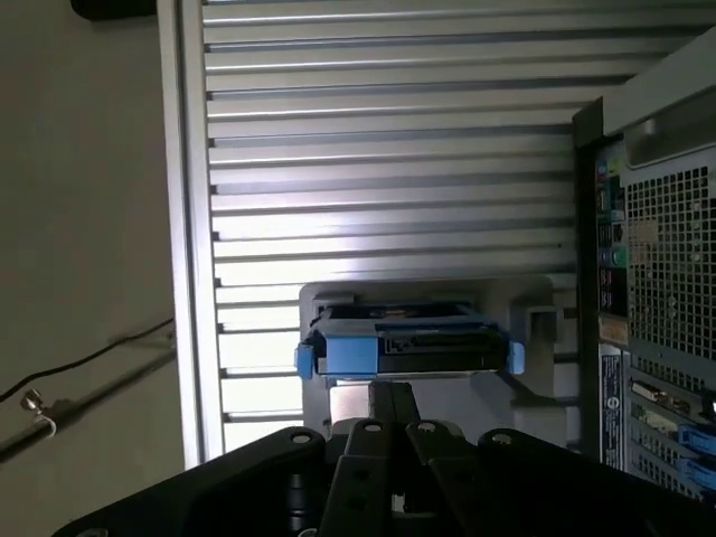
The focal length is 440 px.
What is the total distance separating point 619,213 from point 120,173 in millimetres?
1194

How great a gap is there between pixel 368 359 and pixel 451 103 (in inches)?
9.88

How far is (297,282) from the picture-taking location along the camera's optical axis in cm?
38.0

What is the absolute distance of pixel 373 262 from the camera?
38.0 cm

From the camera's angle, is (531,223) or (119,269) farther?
(119,269)

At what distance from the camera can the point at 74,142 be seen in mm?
1160

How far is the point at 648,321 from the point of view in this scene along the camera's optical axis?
304mm

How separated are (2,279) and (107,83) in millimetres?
594

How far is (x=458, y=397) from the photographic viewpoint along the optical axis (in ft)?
1.236

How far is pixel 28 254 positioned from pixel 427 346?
132.0 cm

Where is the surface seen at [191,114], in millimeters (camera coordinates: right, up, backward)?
(-143, 136, -375)

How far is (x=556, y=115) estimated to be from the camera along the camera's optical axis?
1.227 ft

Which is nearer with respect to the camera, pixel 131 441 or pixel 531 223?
pixel 531 223

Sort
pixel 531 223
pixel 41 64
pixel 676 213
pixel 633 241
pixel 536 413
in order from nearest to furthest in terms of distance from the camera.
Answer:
pixel 536 413 → pixel 676 213 → pixel 633 241 → pixel 531 223 → pixel 41 64

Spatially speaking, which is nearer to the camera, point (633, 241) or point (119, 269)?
point (633, 241)

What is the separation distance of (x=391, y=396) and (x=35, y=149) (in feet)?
4.535

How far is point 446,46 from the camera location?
0.371 meters

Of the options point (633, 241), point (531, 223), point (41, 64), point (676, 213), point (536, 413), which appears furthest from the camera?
point (41, 64)

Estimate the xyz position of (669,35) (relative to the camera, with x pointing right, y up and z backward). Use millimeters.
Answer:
(263, 202, -371)

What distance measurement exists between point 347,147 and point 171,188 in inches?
6.05

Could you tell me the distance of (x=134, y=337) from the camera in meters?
1.171

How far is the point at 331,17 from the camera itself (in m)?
0.370

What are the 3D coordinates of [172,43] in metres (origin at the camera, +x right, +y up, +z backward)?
(-0.157, 0.195, -0.370)
